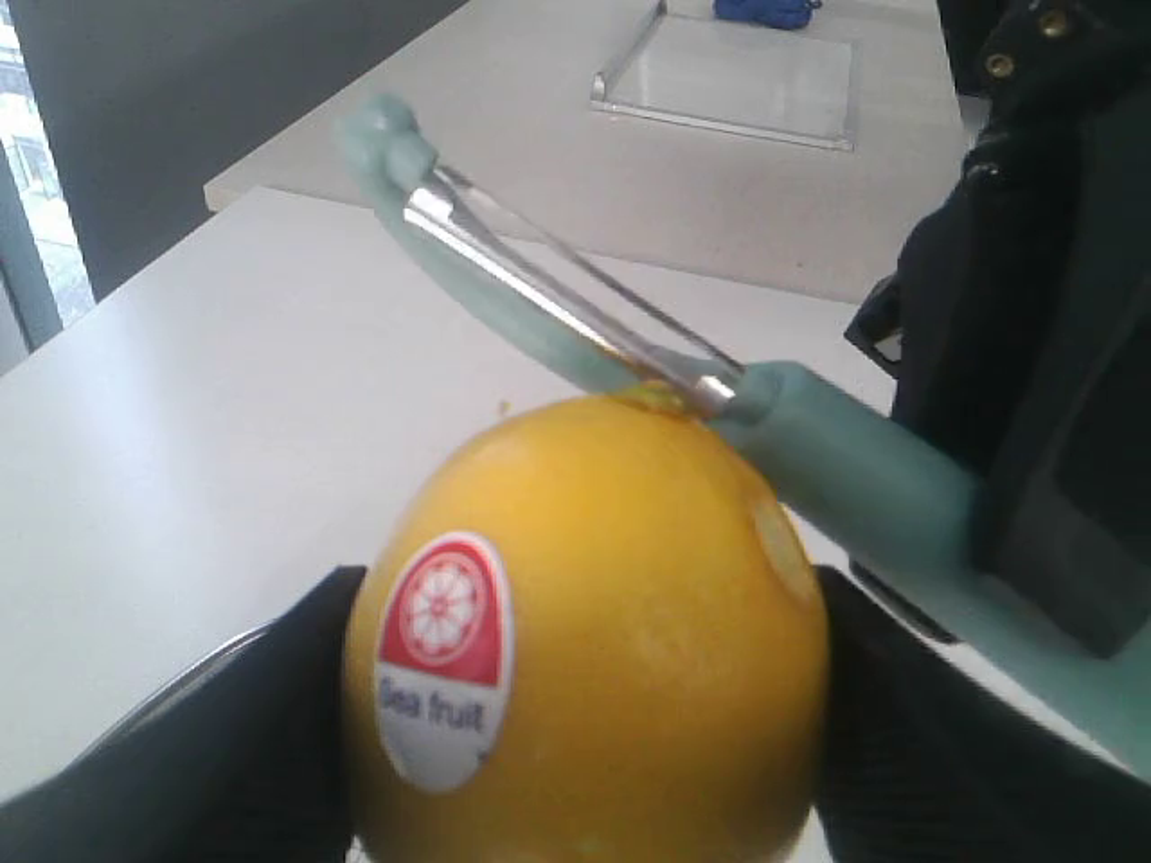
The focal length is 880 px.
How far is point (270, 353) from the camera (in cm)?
48.6
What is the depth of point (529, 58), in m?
0.93
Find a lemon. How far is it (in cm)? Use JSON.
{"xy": [608, 696], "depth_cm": 8.2}
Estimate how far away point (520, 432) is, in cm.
10.0
